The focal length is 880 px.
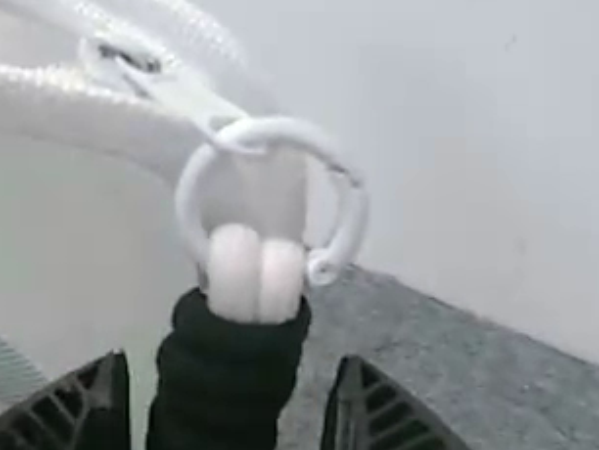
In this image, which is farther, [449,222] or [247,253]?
[449,222]

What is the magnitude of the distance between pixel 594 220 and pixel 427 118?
7.6 centimetres

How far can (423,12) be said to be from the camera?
36.0 centimetres

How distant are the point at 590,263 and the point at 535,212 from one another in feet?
0.096

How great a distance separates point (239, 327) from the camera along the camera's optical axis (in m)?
0.120

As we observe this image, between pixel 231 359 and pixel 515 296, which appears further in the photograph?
pixel 515 296

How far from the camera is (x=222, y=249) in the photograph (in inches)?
4.78

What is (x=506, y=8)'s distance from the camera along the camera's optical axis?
346 mm

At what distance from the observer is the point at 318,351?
0.345 meters

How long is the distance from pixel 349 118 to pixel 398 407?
0.287 m

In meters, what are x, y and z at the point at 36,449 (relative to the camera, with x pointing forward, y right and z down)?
(0.103, -0.031, 0.027)

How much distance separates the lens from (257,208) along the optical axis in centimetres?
12.5

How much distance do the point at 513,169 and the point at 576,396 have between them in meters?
0.091

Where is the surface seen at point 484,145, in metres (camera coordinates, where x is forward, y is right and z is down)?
(0.371, 0.075, -0.033)

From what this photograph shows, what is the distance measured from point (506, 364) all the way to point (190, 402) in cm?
25.6

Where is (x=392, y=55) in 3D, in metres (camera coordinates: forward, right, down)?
(0.374, 0.039, -0.071)

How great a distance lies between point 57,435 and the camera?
0.106m

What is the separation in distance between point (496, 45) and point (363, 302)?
11.6 centimetres

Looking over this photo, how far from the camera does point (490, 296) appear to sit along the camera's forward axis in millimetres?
398

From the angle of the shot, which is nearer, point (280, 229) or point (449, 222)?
point (280, 229)

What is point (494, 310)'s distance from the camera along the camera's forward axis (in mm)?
398
